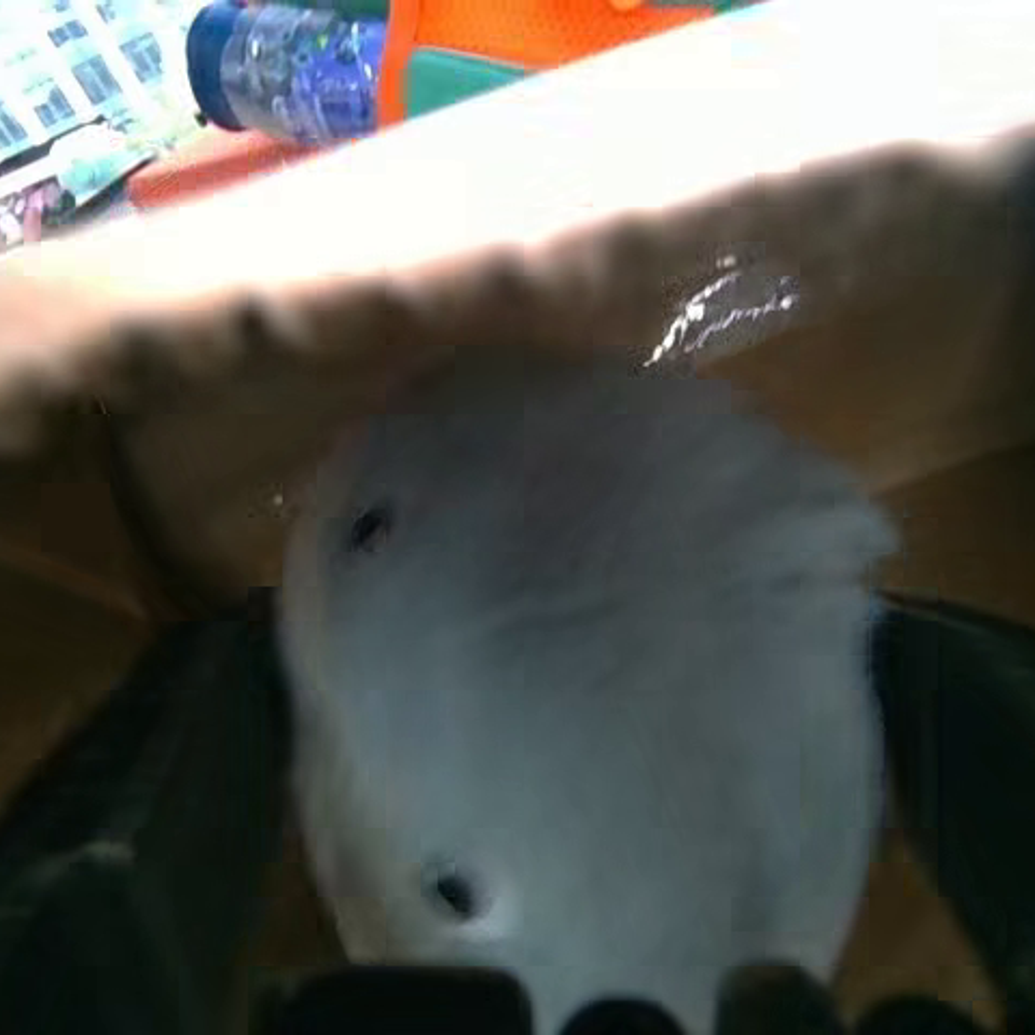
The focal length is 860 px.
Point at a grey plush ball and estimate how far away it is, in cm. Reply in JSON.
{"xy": [591, 671], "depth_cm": 8.1}
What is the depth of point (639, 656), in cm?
8.2
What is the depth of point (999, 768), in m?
0.07
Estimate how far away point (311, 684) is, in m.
0.08
